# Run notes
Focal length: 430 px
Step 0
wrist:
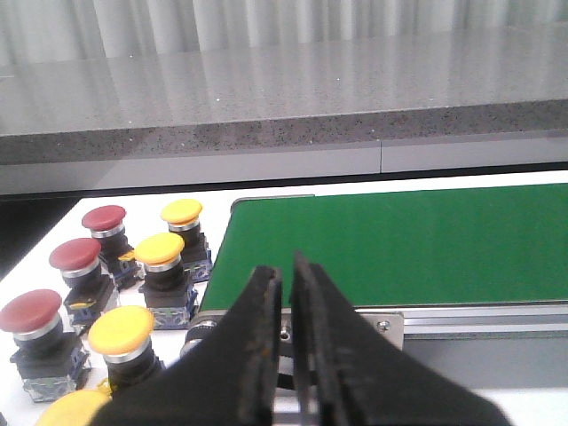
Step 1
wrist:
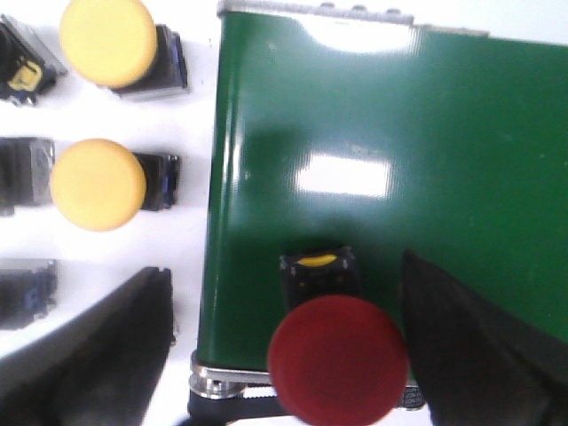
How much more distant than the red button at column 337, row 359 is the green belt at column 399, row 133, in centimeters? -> Around 6.8 centimetres, I think.
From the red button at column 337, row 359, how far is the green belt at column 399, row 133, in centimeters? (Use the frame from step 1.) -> Around 10.4 centimetres.
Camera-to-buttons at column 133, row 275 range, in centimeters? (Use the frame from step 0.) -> 42.2 centimetres or so.
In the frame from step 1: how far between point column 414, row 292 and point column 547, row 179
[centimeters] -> About 11.3 centimetres, straight-line.
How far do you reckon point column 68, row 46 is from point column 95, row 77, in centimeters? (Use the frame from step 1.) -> Just about 1.6 centimetres.
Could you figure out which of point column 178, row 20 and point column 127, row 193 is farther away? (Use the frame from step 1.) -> The farther one is point column 178, row 20.
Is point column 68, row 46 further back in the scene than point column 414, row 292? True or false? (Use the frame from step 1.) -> true
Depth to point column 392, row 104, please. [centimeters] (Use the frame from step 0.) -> 55.5 centimetres from the camera.
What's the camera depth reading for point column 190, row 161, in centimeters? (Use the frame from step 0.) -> Close to 58.7 centimetres.
